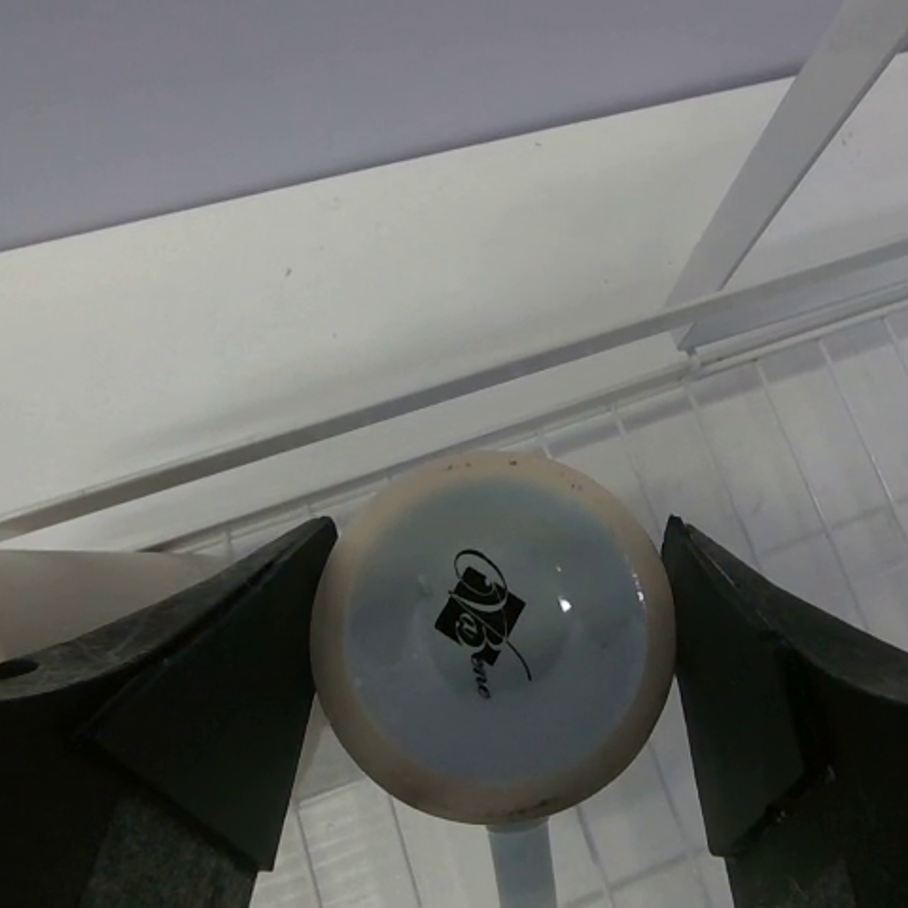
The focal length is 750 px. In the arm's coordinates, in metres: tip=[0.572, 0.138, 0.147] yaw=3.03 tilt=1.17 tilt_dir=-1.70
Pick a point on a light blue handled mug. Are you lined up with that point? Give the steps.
Light blue handled mug: pixel (494, 644)
Spot straight below the gripper: (497, 542)
Gap right in the picture ≈ -0.001 m
Gap up in the picture ≈ -0.020 m
Picture right, in the arm's axes = (cos(yaw), sin(yaw)) = (cos(3.03), sin(3.03)) = (-0.994, 0.111)
Picture up, in the arm's axes = (-sin(yaw), cos(yaw)) = (-0.111, -0.994)
Move = gap right × picture right + gap up × picture up = -0.001 × (-0.994, 0.111) + (-0.020) × (-0.111, -0.994) = (0.003, 0.020) m
New position = tip + move = (0.572, 0.138) + (0.003, 0.020) = (0.575, 0.158) m
Length of the move = √(0.003² + 0.020²) = 0.02022 m
Lined up (within 0.02 m)? 0.02022 ≥ 0.02, so no
